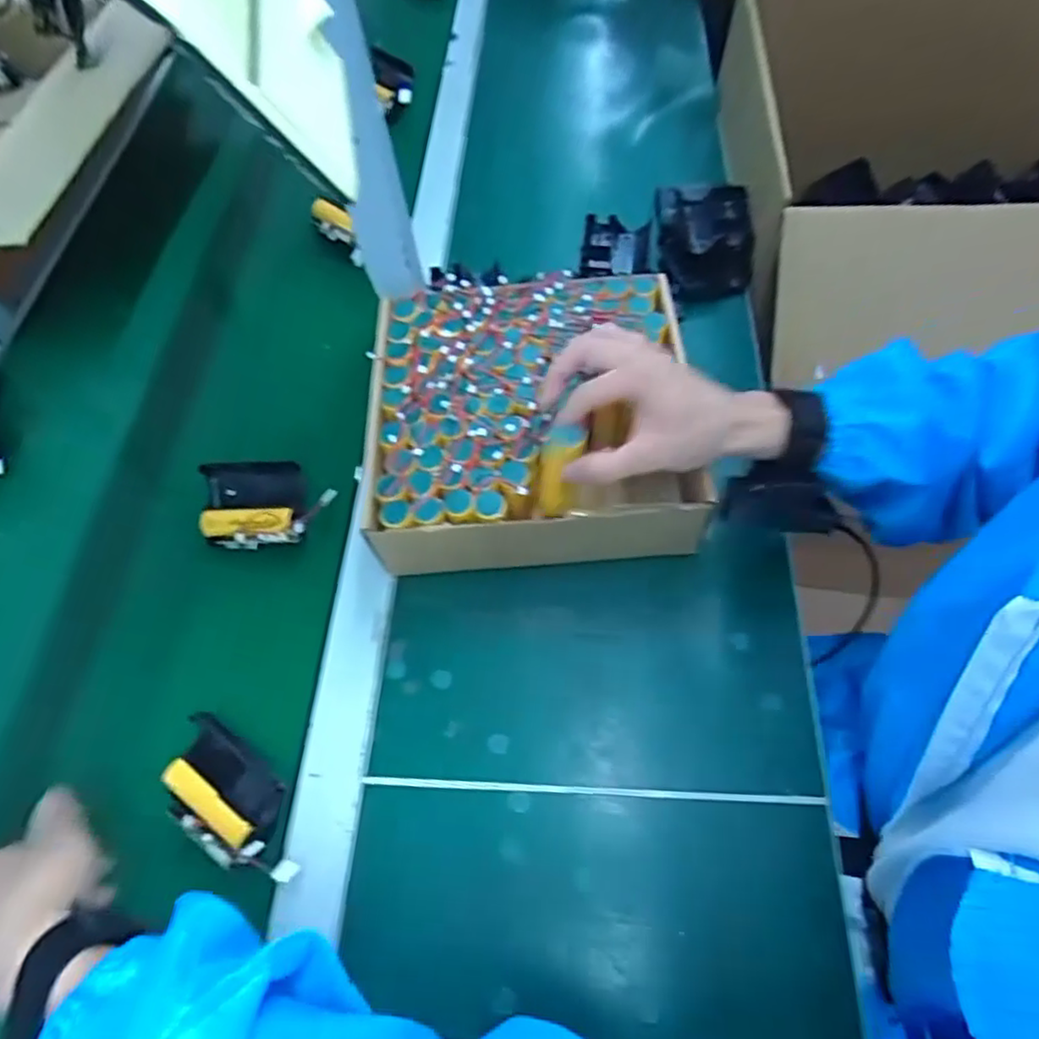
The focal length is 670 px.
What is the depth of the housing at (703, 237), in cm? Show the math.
Edges: (702, 186), (702, 303)
Real size ≈ 11.4 cm
Size in pixels = 303 - 186 = 117 px
Distance from the camera = focal length * real size / size in pixels = 670 * 11.4 / 117 = 65.3 cm
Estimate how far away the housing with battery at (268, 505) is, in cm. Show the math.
Edges: (207, 493), (339, 493)
Real size ≈ 10.4 cm
Size in pixels = 339 - 207 = 132 px
Distance from the camera = focal length * real size / size in pixels = 670 * 10.4 / 132 = 52.8 cm
